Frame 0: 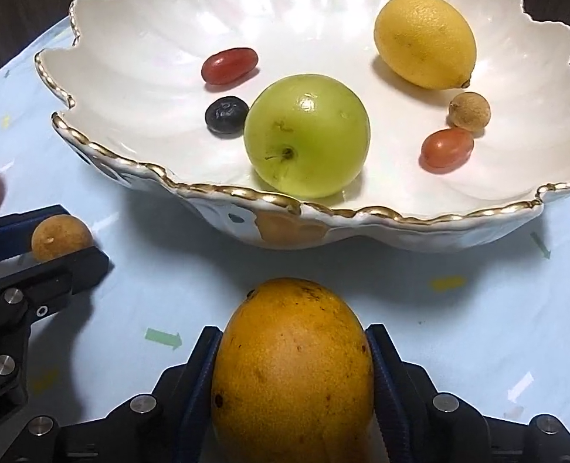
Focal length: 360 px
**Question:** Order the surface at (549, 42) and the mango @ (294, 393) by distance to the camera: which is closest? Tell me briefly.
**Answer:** That would be the mango @ (294, 393).

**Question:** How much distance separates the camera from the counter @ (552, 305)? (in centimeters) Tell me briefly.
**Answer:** Approximately 12.7 cm.

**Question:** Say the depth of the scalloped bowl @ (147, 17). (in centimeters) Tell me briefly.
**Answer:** Roughly 18.7 cm.

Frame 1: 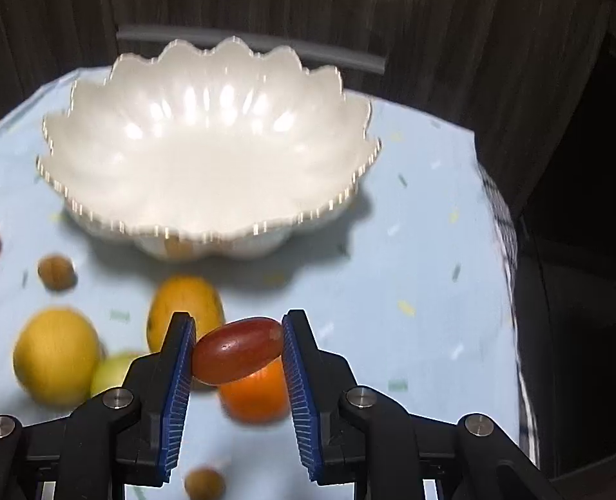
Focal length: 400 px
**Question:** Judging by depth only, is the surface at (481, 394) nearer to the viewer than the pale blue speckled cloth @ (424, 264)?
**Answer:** Yes

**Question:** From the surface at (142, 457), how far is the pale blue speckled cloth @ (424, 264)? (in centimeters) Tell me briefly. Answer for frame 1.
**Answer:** 27.7 cm or so.

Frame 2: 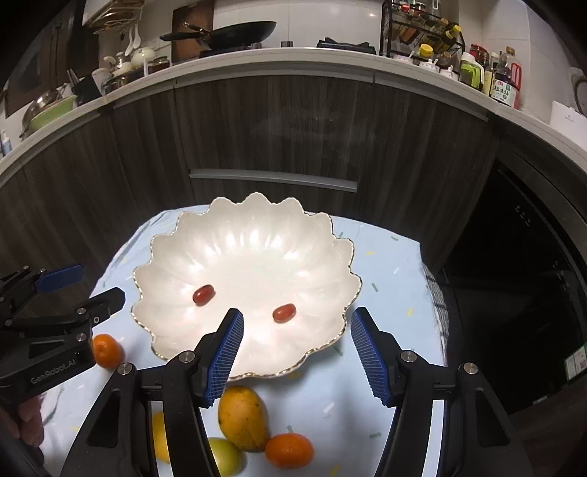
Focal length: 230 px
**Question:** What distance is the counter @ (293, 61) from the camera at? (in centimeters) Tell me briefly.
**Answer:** The camera is 40.7 cm from the counter @ (293, 61).

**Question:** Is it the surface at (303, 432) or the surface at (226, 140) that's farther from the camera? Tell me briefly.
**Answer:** The surface at (226, 140) is further away.

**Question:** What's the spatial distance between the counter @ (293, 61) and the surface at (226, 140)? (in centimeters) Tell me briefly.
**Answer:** Best guess: 32.0 cm.

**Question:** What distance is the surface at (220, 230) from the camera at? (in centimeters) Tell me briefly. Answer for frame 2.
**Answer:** Its depth is about 34.8 cm.

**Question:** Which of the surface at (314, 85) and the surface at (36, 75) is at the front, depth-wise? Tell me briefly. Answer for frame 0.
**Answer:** The surface at (314, 85), it seems.

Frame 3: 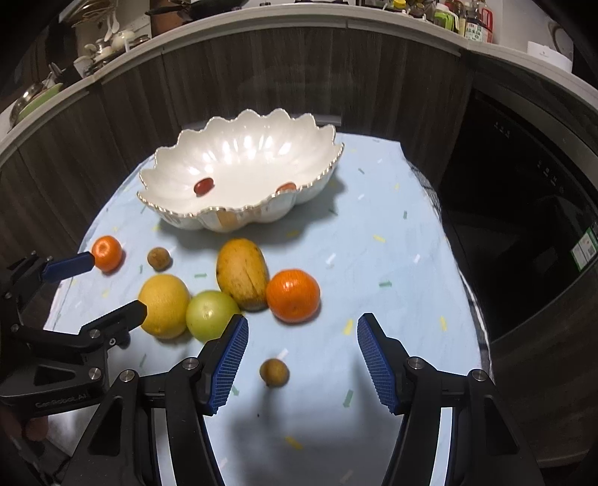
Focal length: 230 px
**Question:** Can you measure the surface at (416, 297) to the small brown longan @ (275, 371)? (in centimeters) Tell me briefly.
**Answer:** Somewhere around 14.8 cm.

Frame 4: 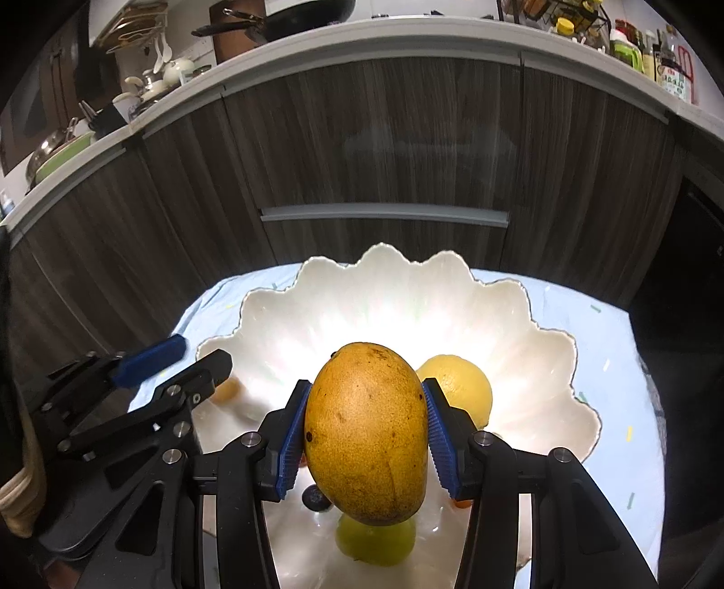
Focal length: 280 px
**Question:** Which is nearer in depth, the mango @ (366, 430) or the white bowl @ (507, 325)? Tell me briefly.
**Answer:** It looks like the mango is nearer.

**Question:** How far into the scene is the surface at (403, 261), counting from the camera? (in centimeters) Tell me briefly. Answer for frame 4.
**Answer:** Estimated at 24.3 cm.

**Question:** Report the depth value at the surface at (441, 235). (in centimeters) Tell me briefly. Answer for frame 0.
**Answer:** That's 8.3 cm.

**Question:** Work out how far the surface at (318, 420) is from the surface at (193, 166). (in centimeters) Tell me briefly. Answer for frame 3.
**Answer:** approx 38.8 cm

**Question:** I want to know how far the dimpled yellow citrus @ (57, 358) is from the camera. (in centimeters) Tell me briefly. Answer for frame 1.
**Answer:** About 17.7 cm.

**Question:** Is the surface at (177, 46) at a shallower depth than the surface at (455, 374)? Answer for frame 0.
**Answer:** No

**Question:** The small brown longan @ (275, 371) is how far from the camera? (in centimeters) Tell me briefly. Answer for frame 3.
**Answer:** Its depth is about 15.6 cm.

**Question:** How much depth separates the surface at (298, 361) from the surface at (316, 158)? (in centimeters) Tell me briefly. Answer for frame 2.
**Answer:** 43.5 cm.

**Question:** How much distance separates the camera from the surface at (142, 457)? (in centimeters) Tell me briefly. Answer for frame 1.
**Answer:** Approximately 6.4 cm.

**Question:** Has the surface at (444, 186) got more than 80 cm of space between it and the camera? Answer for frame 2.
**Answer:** No

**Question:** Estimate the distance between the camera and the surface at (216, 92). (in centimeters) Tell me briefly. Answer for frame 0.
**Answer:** Close to 18.7 cm.

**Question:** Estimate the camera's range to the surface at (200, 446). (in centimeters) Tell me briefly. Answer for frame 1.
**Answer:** It's about 20.4 cm away.

